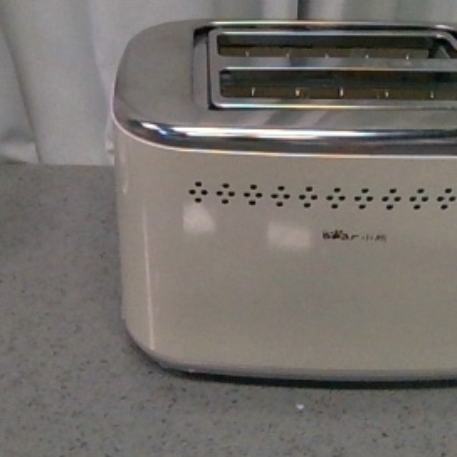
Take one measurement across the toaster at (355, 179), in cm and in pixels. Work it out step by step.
Physical size ≈ 21.6 cm
Endpoints: (352, 378), (359, 24)
Size in pixels = √((359 - 352)² + (378 - 24)²) = 354 px
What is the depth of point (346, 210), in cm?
32.6
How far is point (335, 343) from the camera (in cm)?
37.5
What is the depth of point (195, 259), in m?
0.35
